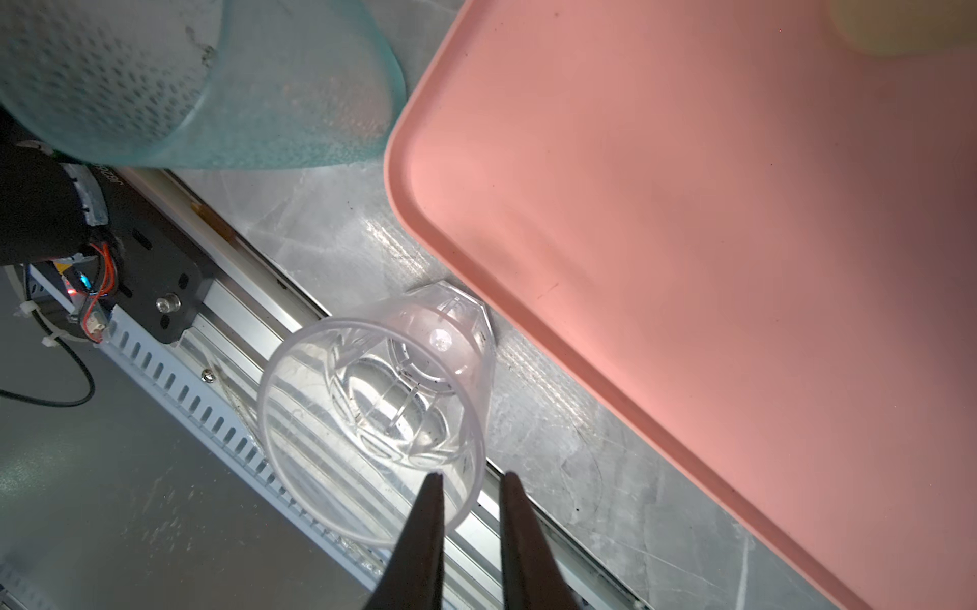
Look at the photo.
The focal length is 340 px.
(1) To get the dimpled teal tumbler at (239, 54) more centred, should the arm rotate the camera a bit right?
Solution: No.
(2) To find the dimpled teal tumbler at (239, 54) in a copy of this photo rotated 180 degrees, should you look on the right or left?
Solution: Right.
